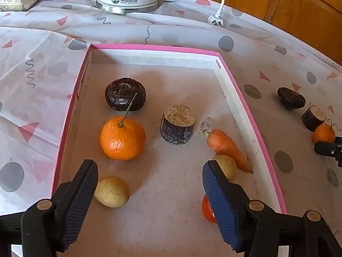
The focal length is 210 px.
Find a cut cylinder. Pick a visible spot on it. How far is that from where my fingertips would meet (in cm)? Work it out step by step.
Where the fingertips would meet: pixel (149, 162), depth ≈ 13.1 cm
Cut cylinder: pixel (177, 124), depth ≈ 19.4 cm
Ahead = object depth − fingertip depth = 19.4 − 13.1 = 6.3 cm
Right of the fingertips ≈ 2.7 cm
Down from the fingertips ≈ -1.9 cm
Distance = √(ahead² + right² + down²) = √(6.3² + 2.7² + (-1.9)²) = 7.1 cm
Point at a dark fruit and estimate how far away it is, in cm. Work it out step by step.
Location: (125, 94)
Edge pixels: (104, 95), (146, 95)
Size in pixels = 146 − 104 = 42 px
Actual size ≈ 4.5 cm
Distance = focal length × actual size / size in pixels = 210 × 4.5 / 42 = 22.5 cm
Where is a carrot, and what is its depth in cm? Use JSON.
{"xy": [229, 148], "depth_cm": 19.3}
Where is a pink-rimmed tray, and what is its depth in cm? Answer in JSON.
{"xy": [233, 88], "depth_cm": 24.6}
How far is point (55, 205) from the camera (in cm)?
7.2
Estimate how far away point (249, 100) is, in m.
0.274
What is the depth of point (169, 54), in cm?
28.8
